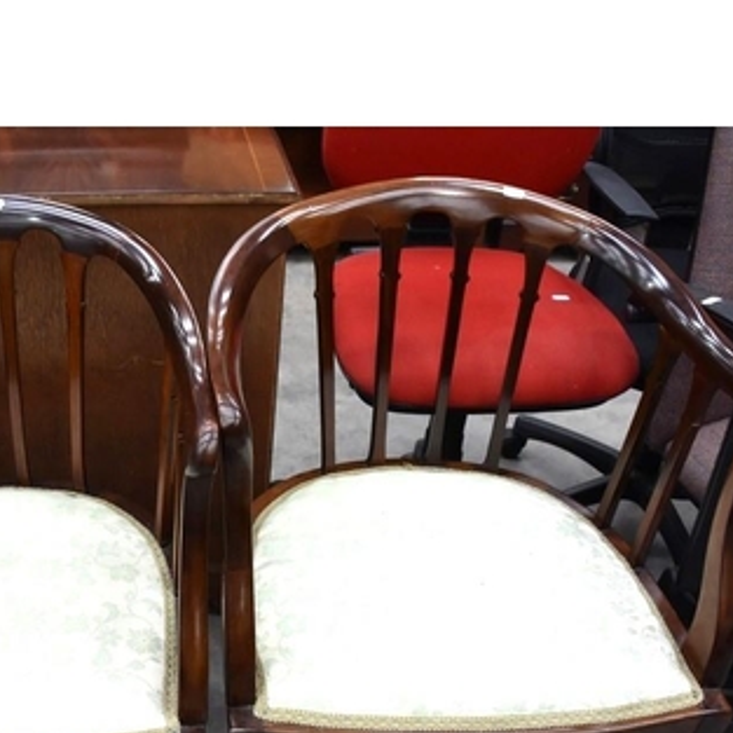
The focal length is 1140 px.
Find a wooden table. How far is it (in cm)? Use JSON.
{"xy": [129, 193], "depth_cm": 138.3}
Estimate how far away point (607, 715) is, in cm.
119.7
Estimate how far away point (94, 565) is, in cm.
129.4
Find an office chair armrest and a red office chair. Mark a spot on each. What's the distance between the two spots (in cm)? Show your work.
Office chair armrest: pixel (619, 197), depth ≈ 165.4 cm
Red office chair: pixel (492, 293), depth ≈ 170.5 cm
Offset in the image plane ≈ 21.3 cm
Depth offset = 170.5 - 165.4 = 5.1 cm
Straight-line distance = √(offset in the image plane² + depth offset²) = √(21.3² + 5.1²) = 21.9 cm
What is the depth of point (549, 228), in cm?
132.5
